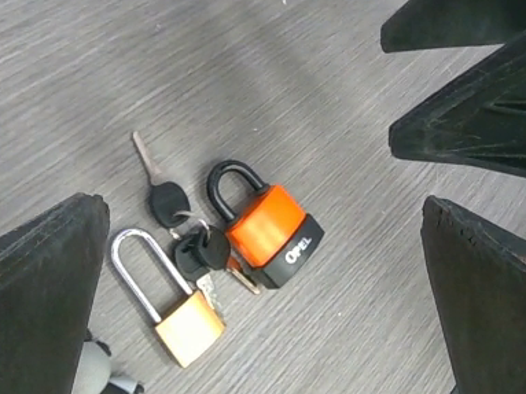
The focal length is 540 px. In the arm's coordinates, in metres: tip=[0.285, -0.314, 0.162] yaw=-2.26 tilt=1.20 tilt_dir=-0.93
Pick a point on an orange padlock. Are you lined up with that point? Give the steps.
Orange padlock: at (273, 236)
Spot straight below the gripper: (114, 244)
Offset right in the image ~ 0.080 m
Offset up in the image ~ 0.006 m
Image right, in the arm's axes = (cos(yaw), sin(yaw)) = (cos(-2.26), sin(-2.26)) = (-0.636, -0.772)
Image up, in the arm's axes = (-sin(yaw), cos(yaw)) = (0.772, -0.636)
Move = offset right * image right + offset up * image up = 0.080 * (-0.636, -0.772) + 0.006 * (0.772, -0.636) = (-0.046, -0.066) m
Goal = tip + move = (0.285, -0.314) + (-0.046, -0.066) = (0.239, -0.380) m
Length of the move = sqrt((-0.046)**2 + (-0.066)**2) = 0.080 m
Lined up (within 0.02 m)? 0.080 >= 0.02, so no
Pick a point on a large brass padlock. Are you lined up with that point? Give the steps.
Large brass padlock: at (191, 327)
Spot straight below the gripper: (114, 244)
Offset right in the image ~ 0.038 m
Offset up in the image ~ -0.040 m
Image right, in the arm's axes = (cos(yaw), sin(yaw)) = (cos(-2.26), sin(-2.26)) = (-0.636, -0.772)
Image up, in the arm's axes = (-sin(yaw), cos(yaw)) = (0.772, -0.636)
Move = offset right * image right + offset up * image up = 0.038 * (-0.636, -0.772) + (-0.040) * (0.772, -0.636) = (-0.055, -0.004) m
Goal = tip + move = (0.285, -0.314) + (-0.055, -0.004) = (0.230, -0.318) m
Length of the move = sqrt((-0.055)**2 + (-0.004)**2) = 0.055 m
Lined up (within 0.02 m)? 0.055 >= 0.02, so no
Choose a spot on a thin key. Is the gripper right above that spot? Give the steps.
Thin key: at (168, 199)
Spot straight below the gripper: (114, 244)
Offset right in the image ~ 0.024 m
Offset up in the image ~ 0.024 m
Image right, in the arm's axes = (cos(yaw), sin(yaw)) = (cos(-2.26), sin(-2.26)) = (-0.636, -0.772)
Image up, in the arm's axes = (-sin(yaw), cos(yaw)) = (0.772, -0.636)
Move = offset right * image right + offset up * image up = 0.024 * (-0.636, -0.772) + 0.024 * (0.772, -0.636) = (0.003, -0.034) m
Goal = tip + move = (0.285, -0.314) + (0.003, -0.034) = (0.288, -0.348) m
Length of the move = sqrt(0.003**2 + (-0.034)**2) = 0.034 m
Lined up (within 0.02 m)? 0.034 >= 0.02, so no
